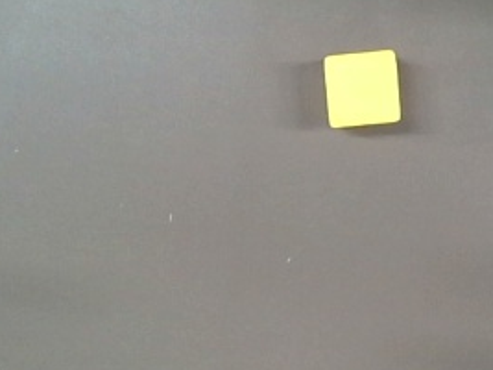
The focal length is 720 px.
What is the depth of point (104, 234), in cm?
56.5
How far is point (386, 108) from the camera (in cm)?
49.4
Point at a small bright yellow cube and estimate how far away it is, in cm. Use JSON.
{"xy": [362, 80], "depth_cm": 49.1}
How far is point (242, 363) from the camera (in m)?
0.58
